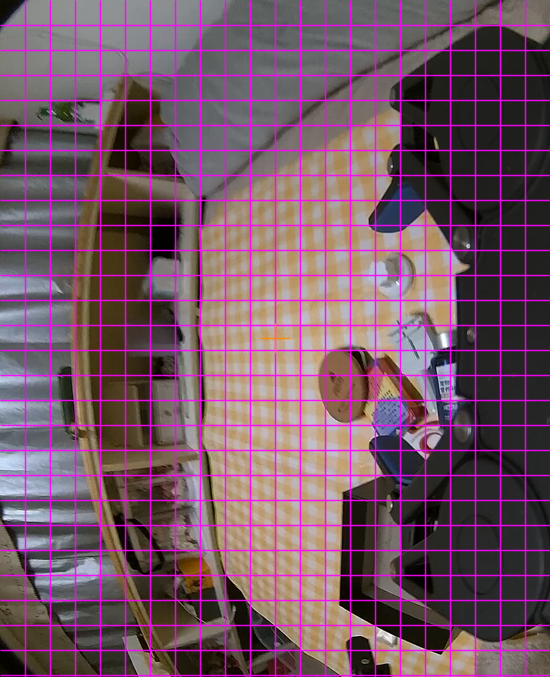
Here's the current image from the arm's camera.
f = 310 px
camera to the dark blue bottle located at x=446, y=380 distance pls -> Approximately 25.6 cm.
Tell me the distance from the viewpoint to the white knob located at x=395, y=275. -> Approximately 33.1 cm.
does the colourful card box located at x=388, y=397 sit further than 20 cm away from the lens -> Yep.
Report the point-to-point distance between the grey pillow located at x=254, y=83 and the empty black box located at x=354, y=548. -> Approximately 72.2 cm.
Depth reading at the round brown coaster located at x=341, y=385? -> Approximately 39.7 cm.
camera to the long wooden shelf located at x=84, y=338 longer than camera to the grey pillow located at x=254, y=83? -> Yep.
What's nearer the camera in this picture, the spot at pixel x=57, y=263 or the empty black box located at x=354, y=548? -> The empty black box located at x=354, y=548.
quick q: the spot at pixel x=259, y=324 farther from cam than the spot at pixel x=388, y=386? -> Yep.
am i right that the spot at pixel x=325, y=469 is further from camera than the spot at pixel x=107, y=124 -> Nope.
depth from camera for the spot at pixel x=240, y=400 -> Approximately 60.0 cm.
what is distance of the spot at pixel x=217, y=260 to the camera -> Approximately 67.1 cm.
